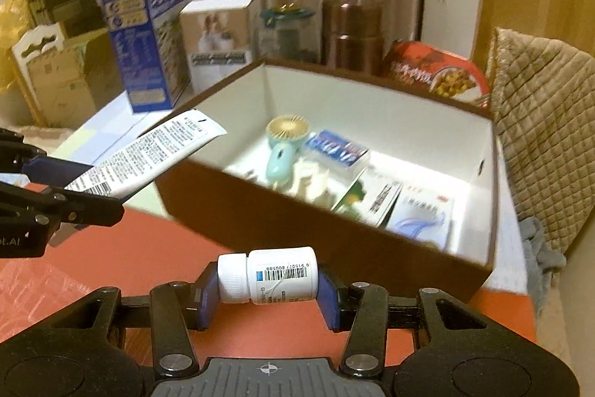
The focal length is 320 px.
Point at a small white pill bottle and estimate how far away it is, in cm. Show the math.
Location: (263, 275)
Edges: (266, 249), (269, 303)
Size in the image = √((269 − 266)² + (303 − 249)²) = 54 px
Physical size ≈ 2.3 cm
Distance = focal length × physical size / size in the image = 320 × 2.3 / 54 = 13.6 cm
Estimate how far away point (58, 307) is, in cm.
29.1
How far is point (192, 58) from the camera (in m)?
0.569
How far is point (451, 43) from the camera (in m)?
0.645
